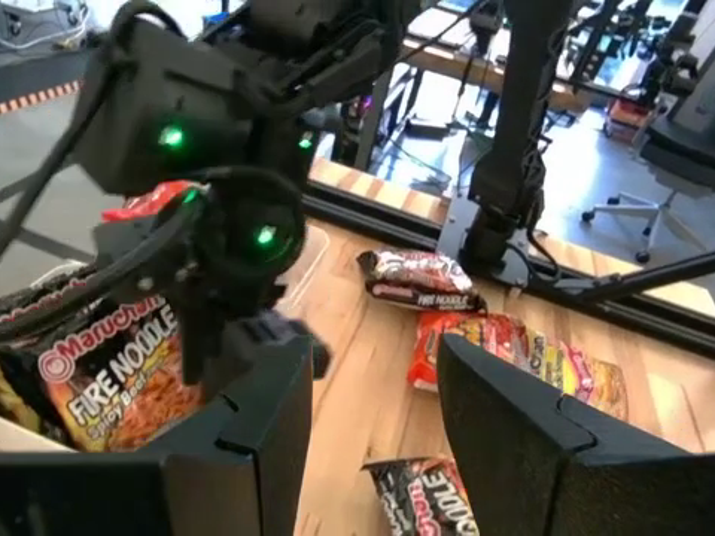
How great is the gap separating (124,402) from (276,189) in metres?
0.21

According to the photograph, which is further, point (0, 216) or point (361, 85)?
point (0, 216)

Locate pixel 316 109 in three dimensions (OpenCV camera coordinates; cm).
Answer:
(-2.2, -8.4, 25.4)

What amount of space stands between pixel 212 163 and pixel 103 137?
50mm

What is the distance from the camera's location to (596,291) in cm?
65.3

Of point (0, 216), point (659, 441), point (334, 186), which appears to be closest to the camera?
point (659, 441)

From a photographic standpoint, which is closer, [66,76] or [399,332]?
[399,332]

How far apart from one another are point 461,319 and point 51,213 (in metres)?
1.79

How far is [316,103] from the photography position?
0.25 meters

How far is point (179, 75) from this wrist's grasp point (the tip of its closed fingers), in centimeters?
17.5

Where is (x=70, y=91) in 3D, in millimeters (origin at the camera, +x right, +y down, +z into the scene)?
(-1617, -996, 2616)

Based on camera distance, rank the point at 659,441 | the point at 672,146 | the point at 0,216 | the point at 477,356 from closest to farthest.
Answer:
the point at 659,441 → the point at 477,356 → the point at 0,216 → the point at 672,146

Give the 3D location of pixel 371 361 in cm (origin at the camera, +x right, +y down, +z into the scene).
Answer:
(1.4, 9.8, 51.0)

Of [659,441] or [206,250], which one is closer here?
[659,441]

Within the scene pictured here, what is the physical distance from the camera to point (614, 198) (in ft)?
9.86

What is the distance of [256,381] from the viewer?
78 millimetres

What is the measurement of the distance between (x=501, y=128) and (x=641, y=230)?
2.61 m

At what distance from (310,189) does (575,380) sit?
45.2cm

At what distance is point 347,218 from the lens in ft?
2.33

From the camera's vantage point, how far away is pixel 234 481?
48 millimetres

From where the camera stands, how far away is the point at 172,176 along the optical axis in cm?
22.7

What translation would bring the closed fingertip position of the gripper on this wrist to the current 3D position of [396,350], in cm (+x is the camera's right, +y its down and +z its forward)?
(3.9, 7.0, 42.1)

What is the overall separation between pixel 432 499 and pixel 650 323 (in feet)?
1.48

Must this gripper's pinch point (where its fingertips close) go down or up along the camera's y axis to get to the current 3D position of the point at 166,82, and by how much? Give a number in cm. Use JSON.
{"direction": "up", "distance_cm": 10.4}

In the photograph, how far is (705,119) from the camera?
2.09 meters

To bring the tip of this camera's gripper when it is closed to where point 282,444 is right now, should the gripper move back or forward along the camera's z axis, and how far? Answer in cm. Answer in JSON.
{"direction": "back", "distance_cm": 4.0}

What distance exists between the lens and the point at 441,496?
0.36 metres
